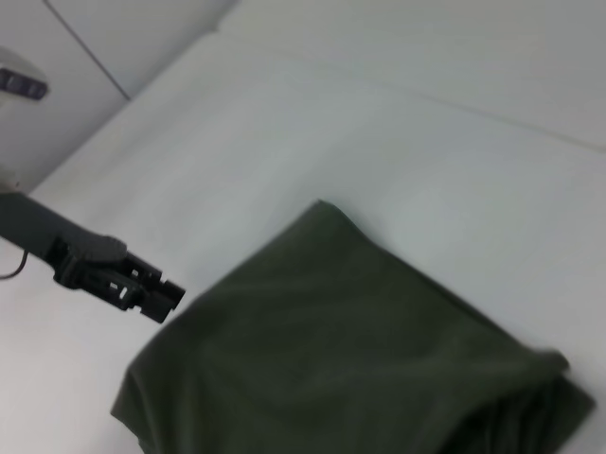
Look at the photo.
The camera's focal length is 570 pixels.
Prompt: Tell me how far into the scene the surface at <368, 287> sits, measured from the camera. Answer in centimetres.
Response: 44.6 centimetres

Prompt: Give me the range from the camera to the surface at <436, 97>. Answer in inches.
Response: 21.4 inches

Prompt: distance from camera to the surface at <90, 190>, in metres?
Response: 0.737 metres

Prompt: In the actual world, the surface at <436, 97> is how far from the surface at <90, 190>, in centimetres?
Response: 44.9 centimetres

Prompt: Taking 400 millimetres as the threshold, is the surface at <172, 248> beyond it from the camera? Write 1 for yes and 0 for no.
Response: 1

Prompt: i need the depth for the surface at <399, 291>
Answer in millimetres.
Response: 432 millimetres

